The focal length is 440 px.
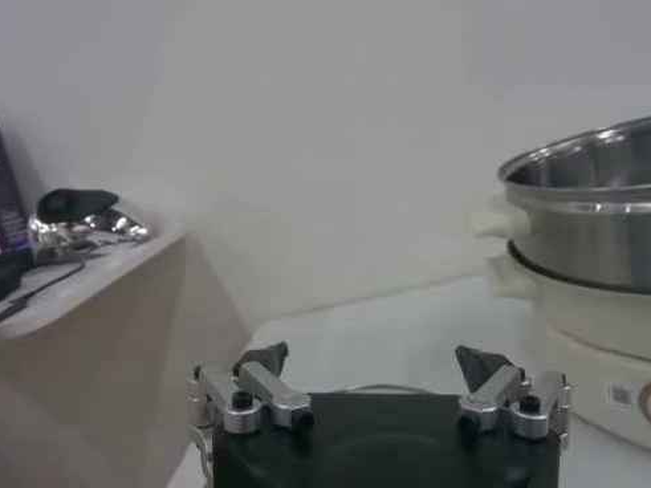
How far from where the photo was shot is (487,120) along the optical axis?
67.6cm

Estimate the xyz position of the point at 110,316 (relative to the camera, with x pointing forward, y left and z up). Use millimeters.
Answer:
(855, 405, -137)

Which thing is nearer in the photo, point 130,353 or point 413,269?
point 413,269

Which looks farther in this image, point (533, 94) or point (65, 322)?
point (65, 322)

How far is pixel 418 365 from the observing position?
1.800 ft

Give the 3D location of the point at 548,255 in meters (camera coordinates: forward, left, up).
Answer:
(0.341, -0.181, -0.009)

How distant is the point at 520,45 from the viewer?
2.099ft

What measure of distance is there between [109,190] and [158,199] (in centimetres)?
8.8

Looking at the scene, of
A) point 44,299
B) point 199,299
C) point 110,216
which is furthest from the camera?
point 199,299

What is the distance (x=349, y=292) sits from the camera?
784mm

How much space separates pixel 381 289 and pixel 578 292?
467 millimetres

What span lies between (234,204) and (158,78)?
9.14 inches

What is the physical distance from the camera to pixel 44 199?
72.6 cm

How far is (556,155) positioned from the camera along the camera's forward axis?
457mm

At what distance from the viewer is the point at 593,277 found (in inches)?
12.04

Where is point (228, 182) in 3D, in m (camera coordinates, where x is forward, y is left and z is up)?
(0.756, 0.163, 0.104)

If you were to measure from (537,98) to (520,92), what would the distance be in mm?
29

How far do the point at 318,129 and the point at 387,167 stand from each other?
0.422 feet

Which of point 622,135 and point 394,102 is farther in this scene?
point 394,102

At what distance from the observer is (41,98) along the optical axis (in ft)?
2.482

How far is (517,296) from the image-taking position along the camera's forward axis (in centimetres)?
38.5

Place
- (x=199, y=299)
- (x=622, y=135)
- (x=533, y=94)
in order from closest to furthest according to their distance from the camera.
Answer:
(x=622, y=135) < (x=533, y=94) < (x=199, y=299)

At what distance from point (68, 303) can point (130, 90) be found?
38.8 centimetres
